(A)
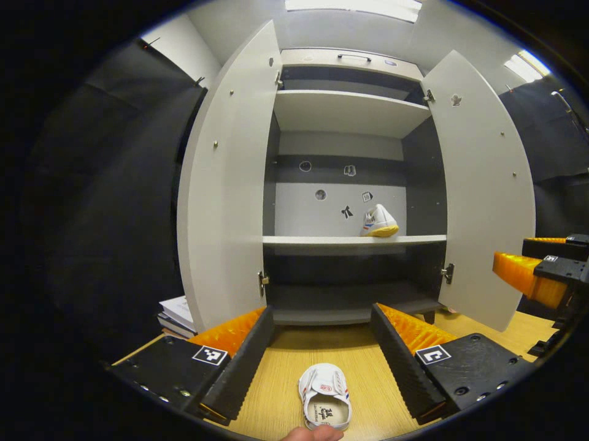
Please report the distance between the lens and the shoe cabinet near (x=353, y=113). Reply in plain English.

It's about 50.9 cm away.

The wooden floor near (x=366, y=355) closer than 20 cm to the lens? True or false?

false

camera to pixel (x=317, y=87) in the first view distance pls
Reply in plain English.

It's 54.5 cm away.

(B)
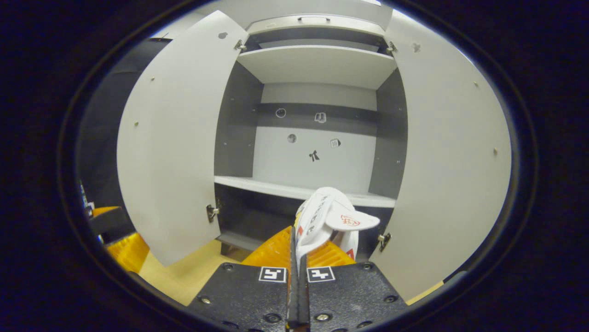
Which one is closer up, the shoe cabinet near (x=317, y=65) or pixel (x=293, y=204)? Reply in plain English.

The shoe cabinet near (x=317, y=65) is closer to the camera.

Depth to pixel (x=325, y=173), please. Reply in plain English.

It's roughly 56.5 cm from the lens.

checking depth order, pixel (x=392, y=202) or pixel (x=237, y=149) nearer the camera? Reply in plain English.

Pixel (x=392, y=202) is nearer.

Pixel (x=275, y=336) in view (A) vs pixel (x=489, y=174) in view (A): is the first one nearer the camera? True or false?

false

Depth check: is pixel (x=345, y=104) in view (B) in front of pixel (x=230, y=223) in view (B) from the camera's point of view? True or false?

false

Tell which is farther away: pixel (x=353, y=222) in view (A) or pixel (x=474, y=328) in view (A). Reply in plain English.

Pixel (x=353, y=222) in view (A) is the more distant one.

